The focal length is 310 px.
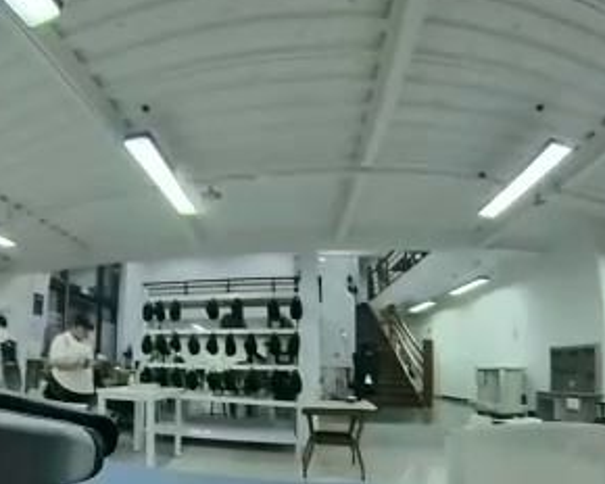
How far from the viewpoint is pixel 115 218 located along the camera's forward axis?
12.259ft

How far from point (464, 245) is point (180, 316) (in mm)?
3943

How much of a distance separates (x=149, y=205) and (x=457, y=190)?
3.512 metres

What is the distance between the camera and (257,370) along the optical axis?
3.405 meters

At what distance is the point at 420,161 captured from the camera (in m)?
3.256

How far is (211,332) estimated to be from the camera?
3.473m

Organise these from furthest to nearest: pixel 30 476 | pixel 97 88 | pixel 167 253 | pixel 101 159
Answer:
pixel 167 253
pixel 101 159
pixel 97 88
pixel 30 476

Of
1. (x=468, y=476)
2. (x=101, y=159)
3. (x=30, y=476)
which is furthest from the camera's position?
(x=101, y=159)

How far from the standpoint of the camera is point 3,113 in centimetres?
185.1

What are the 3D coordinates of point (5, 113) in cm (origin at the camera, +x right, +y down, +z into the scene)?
(-217.9, -124.9, 186.3)

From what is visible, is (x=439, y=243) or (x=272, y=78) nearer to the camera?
(x=272, y=78)

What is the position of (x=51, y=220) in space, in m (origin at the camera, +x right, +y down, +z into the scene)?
(-3.238, -0.526, 3.445)

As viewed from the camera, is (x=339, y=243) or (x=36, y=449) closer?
(x=36, y=449)

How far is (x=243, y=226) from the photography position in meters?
4.503

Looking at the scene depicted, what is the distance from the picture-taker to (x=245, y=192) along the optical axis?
3.679 m

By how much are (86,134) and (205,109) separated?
1048mm

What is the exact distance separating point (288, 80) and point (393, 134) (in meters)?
1.041

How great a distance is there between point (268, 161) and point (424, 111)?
4.682 feet

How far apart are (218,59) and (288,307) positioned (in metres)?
2.608

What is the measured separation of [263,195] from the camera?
3.786 meters

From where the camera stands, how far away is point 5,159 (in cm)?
228.0

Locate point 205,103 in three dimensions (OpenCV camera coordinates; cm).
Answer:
(-67.3, -109.2, 240.0)

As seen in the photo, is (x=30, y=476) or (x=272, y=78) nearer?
(x=30, y=476)
